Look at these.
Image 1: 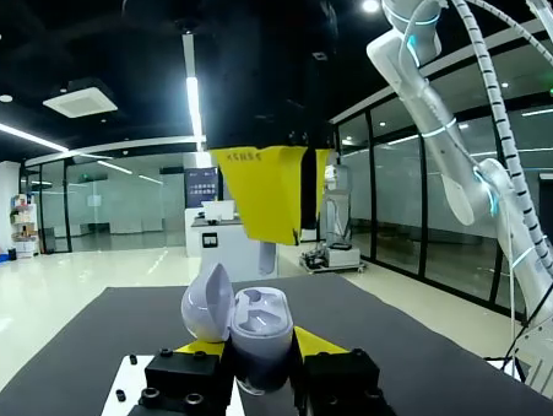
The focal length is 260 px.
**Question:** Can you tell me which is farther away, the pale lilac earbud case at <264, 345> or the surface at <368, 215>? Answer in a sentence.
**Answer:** Depth comparison of the pale lilac earbud case at <264, 345> and the surface at <368, 215>: the farther is the surface at <368, 215>.

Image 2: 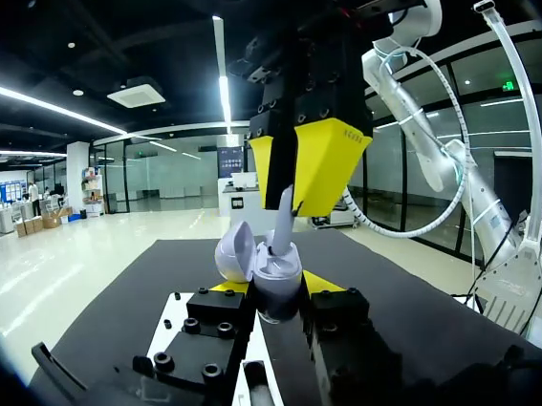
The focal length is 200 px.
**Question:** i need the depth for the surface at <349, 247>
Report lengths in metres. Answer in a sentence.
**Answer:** Along the camera's viewing axis, the surface at <349, 247> is 0.55 m out.

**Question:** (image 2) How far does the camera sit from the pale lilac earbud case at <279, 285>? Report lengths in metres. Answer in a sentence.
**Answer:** The pale lilac earbud case at <279, 285> appears at a camera distance of 0.09 m.

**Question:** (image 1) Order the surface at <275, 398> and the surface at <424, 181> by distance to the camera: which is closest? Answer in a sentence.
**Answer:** Checking the surface at <275, 398> against the surface at <424, 181>, the one with less depth is the surface at <275, 398>.

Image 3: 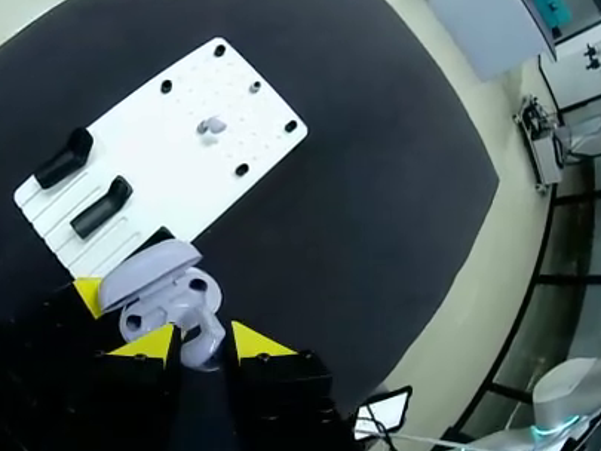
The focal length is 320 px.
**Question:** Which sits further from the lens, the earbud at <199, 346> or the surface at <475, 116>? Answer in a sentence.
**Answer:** Depth comparison of the surface at <475, 116> and the earbud at <199, 346>: the farther is the surface at <475, 116>.

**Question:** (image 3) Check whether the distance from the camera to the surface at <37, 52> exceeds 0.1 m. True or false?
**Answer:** true

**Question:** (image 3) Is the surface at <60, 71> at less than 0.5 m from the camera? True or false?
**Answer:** true

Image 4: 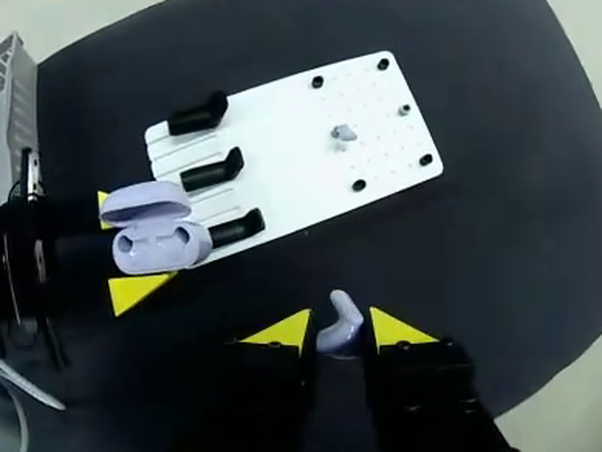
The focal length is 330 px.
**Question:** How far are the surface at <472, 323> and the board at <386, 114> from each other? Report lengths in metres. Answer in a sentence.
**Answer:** Taking depth into account, the surface at <472, 323> and the board at <386, 114> are 0.26 m apart.

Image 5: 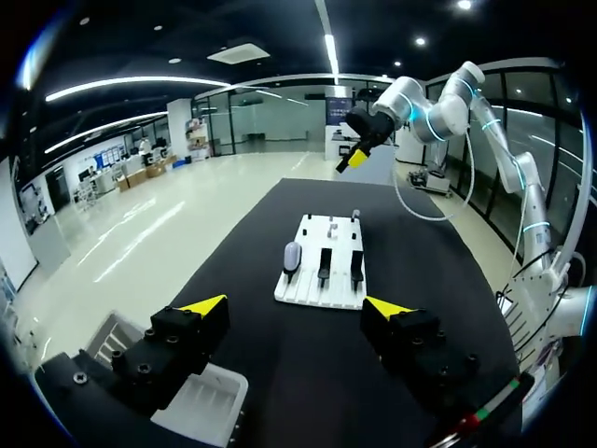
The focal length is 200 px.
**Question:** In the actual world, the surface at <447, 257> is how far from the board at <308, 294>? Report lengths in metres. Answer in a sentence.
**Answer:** As the crow flies, the surface at <447, 257> to the board at <308, 294> is 0.35 m.

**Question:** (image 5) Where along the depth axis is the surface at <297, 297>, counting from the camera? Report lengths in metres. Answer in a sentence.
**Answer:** The surface at <297, 297> appears at a camera distance of 0.31 m.

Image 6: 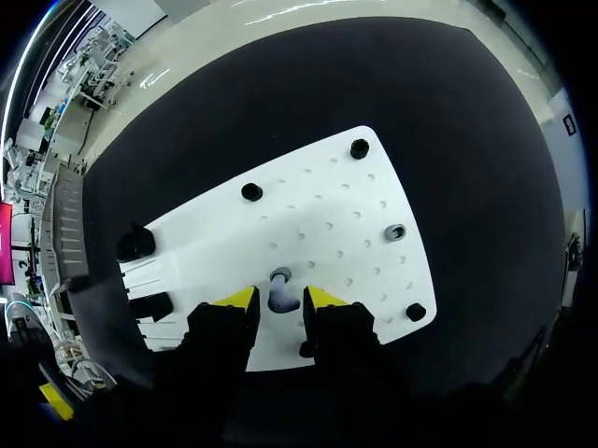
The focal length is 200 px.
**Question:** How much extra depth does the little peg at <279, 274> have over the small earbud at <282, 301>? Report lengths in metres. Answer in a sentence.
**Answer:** Compared with the small earbud at <282, 301>, the little peg at <279, 274> is farther from the lens by 0.03 m.

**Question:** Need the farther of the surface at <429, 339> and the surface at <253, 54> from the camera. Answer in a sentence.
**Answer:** Depth comparison of the surface at <429, 339> and the surface at <253, 54>: the farther is the surface at <253, 54>.

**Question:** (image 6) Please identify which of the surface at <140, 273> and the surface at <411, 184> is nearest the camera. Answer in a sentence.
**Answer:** Looking at the surface at <140, 273> and the surface at <411, 184>, the camera sits closer to the surface at <411, 184>.

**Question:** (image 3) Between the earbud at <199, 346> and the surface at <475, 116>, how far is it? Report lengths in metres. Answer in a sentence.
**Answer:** The segment joining the surface at <475, 116> and the earbud at <199, 346> has a length of 2.14 m.

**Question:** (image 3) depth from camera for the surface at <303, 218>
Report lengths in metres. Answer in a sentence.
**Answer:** In camera coordinates, the surface at <303, 218> has a depth of 0.35 m.

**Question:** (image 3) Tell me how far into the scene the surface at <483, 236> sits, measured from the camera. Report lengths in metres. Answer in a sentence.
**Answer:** The photo places the surface at <483, 236> at a depth of 1.51 m.

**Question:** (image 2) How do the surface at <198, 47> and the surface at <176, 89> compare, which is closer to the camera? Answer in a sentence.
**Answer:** In the comparison between the surface at <198, 47> and the surface at <176, 89>, the closer to the camera is the surface at <198, 47>.

